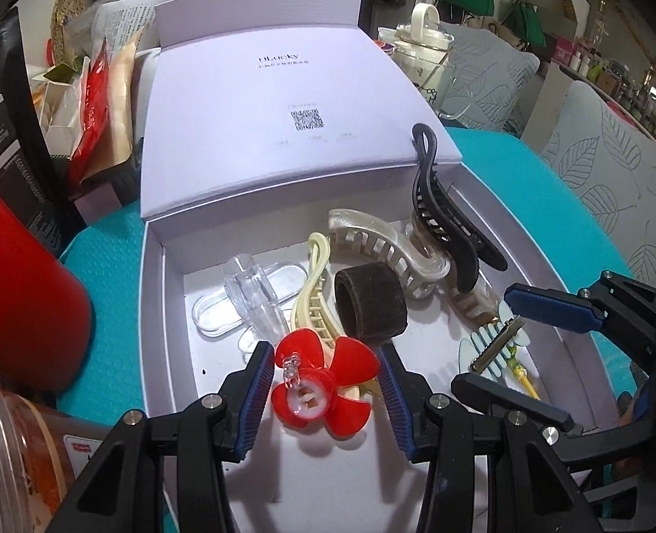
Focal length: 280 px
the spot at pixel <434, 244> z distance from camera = 15.4 cm
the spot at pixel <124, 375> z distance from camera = 12.9 cm
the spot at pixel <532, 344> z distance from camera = 14.8 cm
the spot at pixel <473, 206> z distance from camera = 18.3 cm
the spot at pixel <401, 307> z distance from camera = 13.0 cm
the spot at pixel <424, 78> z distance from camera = 27.4 cm
